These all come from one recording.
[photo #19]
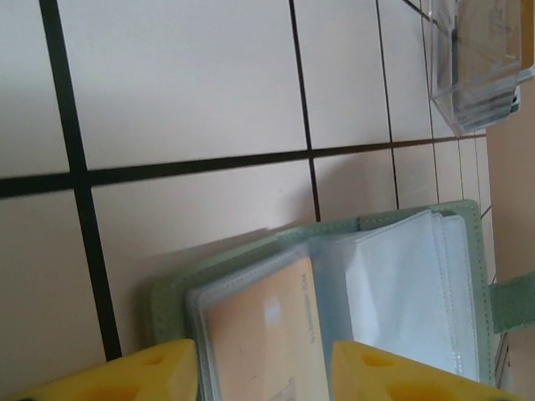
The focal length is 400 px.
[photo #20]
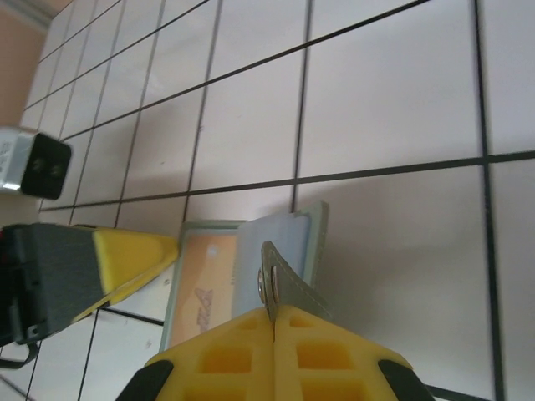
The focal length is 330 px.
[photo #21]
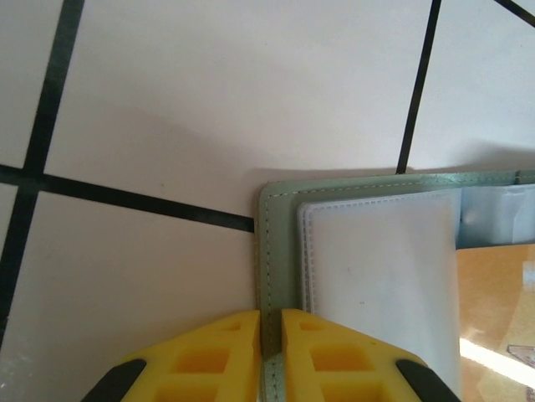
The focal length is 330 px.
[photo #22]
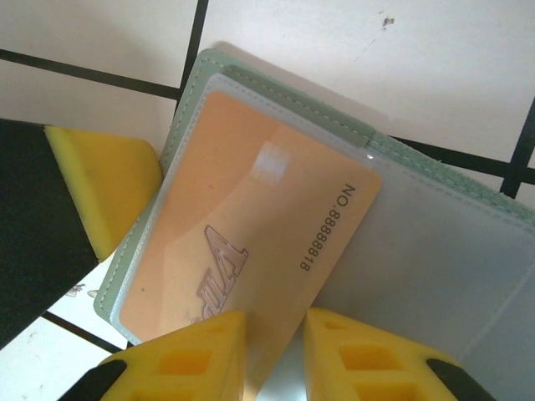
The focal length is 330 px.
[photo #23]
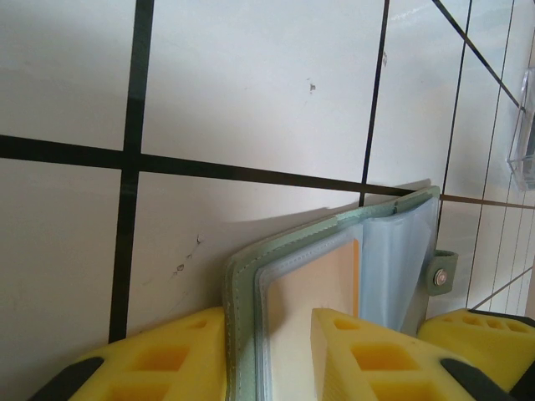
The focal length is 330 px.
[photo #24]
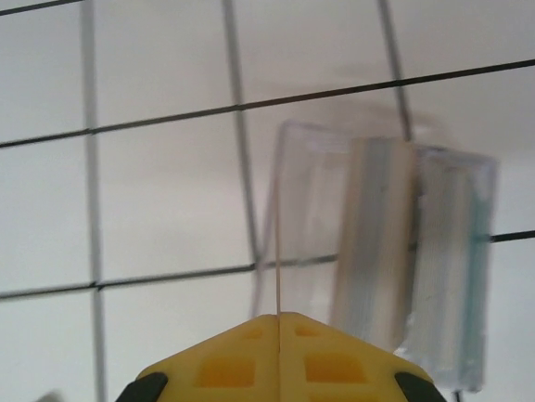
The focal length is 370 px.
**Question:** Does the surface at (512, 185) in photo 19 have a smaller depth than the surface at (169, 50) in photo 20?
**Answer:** no

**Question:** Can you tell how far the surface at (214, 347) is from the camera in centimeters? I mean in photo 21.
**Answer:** 7.0 cm

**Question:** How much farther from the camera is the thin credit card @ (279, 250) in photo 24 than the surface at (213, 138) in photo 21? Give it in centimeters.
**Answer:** 13.0 cm

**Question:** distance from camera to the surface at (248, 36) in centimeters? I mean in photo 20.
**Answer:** 26.8 cm

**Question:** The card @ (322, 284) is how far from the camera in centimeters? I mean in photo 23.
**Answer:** 11.5 cm

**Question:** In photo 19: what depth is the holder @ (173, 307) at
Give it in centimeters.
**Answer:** 9.9 cm

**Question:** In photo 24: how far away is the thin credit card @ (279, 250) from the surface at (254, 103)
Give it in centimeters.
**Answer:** 9.3 cm

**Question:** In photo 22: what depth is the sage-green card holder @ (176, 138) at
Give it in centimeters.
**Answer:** 10.8 cm

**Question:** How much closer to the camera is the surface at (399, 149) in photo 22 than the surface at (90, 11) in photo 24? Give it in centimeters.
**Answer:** 16.9 cm

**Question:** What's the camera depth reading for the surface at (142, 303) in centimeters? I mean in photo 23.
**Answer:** 7.9 cm

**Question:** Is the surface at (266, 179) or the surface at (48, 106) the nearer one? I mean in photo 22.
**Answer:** the surface at (266, 179)

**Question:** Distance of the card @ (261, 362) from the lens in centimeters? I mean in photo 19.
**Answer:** 11.4 cm

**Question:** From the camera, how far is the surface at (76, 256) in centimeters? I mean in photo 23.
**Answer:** 6.7 cm

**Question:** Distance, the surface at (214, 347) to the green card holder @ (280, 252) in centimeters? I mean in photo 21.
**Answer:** 3.1 cm

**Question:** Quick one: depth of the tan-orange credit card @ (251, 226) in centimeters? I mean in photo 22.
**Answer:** 9.0 cm

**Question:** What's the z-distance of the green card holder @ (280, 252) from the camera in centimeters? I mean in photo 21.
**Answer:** 9.1 cm

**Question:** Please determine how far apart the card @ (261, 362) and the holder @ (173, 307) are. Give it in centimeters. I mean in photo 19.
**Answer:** 3.3 cm

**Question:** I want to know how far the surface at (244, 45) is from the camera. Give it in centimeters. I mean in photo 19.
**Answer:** 13.4 cm

